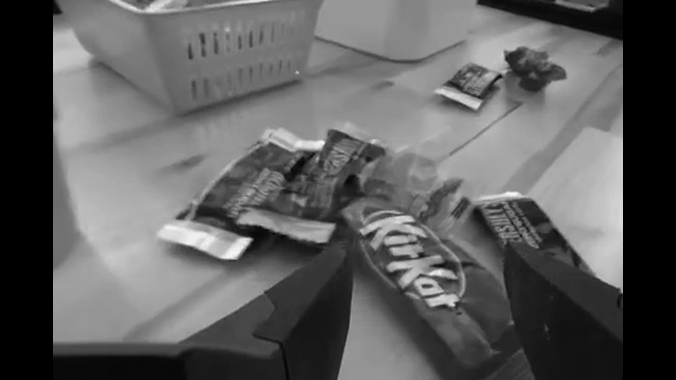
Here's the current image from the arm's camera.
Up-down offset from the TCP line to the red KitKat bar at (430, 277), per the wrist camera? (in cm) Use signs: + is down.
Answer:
+1.3
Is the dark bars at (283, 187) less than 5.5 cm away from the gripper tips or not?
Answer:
no
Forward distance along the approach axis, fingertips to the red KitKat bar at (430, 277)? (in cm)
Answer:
1.1
